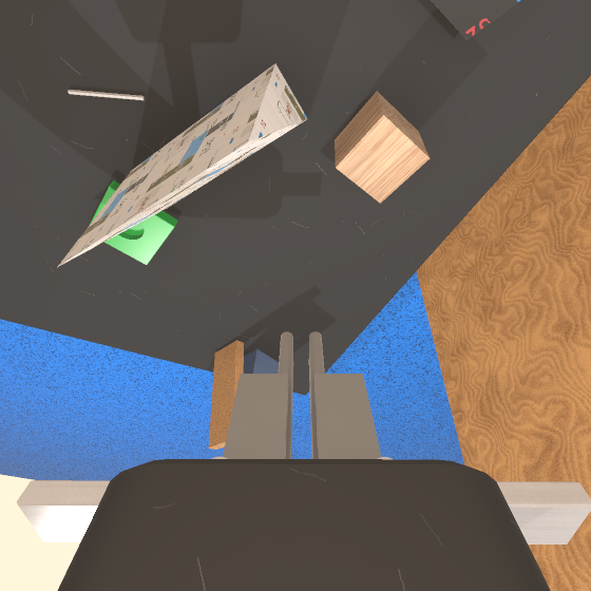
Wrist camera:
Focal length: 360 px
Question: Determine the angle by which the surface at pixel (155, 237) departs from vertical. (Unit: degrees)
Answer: 90 deg.

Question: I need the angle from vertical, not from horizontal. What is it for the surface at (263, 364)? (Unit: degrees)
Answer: 0 deg.

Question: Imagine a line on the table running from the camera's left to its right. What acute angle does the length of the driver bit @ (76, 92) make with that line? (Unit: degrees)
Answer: 3 deg.

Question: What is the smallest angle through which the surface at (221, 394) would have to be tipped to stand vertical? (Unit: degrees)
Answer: 11 deg.

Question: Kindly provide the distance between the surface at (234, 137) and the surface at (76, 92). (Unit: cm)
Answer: 16cm.

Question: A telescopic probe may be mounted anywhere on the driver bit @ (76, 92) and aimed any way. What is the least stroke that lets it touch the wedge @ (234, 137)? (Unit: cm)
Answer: 3cm.

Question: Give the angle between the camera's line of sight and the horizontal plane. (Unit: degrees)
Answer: 43 deg.

